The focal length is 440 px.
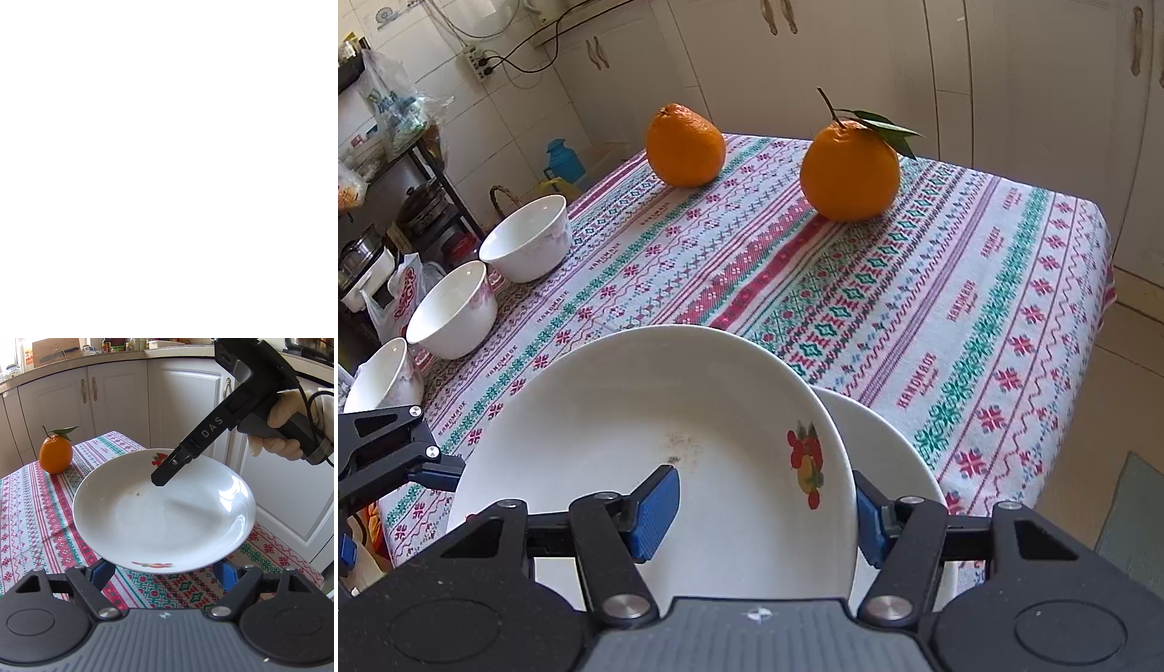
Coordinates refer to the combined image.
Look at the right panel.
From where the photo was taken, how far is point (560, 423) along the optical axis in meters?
0.182

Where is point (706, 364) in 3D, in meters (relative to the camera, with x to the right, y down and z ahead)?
(-0.018, 0.011, 0.173)

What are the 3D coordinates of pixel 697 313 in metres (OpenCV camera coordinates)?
(-0.039, -0.016, 0.326)

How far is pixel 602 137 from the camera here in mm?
1801

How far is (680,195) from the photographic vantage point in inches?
18.04

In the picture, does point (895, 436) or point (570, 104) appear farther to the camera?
point (570, 104)

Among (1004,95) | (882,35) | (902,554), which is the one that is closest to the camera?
(902,554)

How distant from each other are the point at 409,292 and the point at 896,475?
1.428 meters

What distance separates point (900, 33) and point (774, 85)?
1.364 feet

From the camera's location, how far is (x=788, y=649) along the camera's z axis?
0.045 meters

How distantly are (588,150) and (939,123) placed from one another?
1561mm

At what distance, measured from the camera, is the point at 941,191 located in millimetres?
353

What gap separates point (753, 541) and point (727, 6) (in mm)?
1249

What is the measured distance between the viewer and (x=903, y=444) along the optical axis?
0.531 ft

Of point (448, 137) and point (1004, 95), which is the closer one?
point (1004, 95)

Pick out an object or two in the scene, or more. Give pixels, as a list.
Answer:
- floor (1151, 384)

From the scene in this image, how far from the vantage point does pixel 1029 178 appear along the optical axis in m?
0.814

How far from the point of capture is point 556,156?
159.7 centimetres
